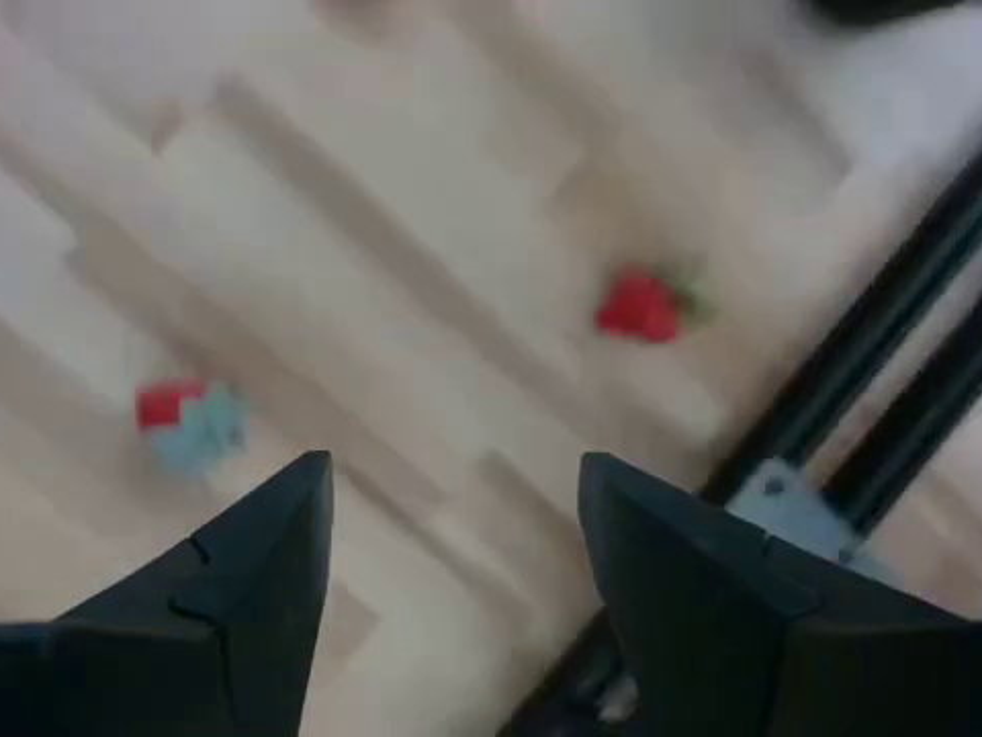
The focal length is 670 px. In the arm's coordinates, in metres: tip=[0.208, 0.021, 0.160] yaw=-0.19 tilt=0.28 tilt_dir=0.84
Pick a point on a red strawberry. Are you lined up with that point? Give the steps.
Red strawberry: at (643, 306)
Spot straight below the gripper: (374, 361)
Error right in the picture ≈ 0.112 m
Error up in the picture ≈ 0.023 m
Picture right, in the arm's axes = (cos(yaw), sin(yaw)) = (cos(-0.19), sin(-0.19)) = (0.982, -0.189)
Picture up, in the arm's axes = (-sin(yaw), cos(yaw)) = (0.189, 0.982)
Move = error right × picture right + error up × picture up = 0.112 × (0.982, -0.189) + 0.023 × (0.189, 0.982) = (0.114, 0.001) m
Target = tip + move = (0.208, 0.021) + (0.114, 0.001) = (0.322, 0.022) m
Distance to move = √(0.114² + 0.001²) = 0.114 m
Lined up (within 0.02 m)? 0.114 ≥ 0.02, so no
